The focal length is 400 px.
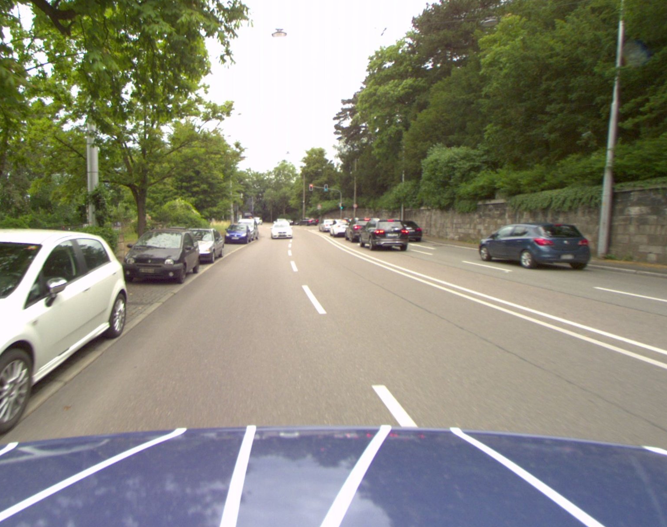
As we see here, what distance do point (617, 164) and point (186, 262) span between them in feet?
46.4

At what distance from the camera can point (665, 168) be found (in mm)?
13743

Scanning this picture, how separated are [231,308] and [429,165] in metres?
26.0

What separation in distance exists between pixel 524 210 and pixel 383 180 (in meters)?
28.5

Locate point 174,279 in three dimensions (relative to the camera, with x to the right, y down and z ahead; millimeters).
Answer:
(-4062, 410, 9513)

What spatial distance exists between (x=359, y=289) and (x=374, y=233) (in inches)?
441

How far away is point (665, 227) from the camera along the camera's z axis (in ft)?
46.3

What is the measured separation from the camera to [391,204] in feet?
147

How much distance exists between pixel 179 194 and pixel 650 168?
87.8ft

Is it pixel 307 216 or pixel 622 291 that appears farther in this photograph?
pixel 307 216

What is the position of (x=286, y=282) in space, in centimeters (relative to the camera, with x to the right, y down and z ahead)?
(-143, 51, 1121)

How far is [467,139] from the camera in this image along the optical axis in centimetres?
2917

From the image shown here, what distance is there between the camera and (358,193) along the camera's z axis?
219ft

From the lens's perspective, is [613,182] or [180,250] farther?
[613,182]

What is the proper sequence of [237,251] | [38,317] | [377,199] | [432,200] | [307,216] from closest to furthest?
1. [38,317]
2. [237,251]
3. [432,200]
4. [377,199]
5. [307,216]

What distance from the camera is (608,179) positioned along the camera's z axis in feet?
51.2

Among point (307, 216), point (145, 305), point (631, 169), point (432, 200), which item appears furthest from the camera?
point (307, 216)

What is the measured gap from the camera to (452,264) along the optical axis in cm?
1602

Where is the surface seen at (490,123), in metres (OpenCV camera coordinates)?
(9.58, -9.06, 27.29)

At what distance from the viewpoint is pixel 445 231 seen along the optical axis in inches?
1193

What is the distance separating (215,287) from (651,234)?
13.4 metres

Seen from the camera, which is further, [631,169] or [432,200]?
[432,200]

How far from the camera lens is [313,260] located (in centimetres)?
1713
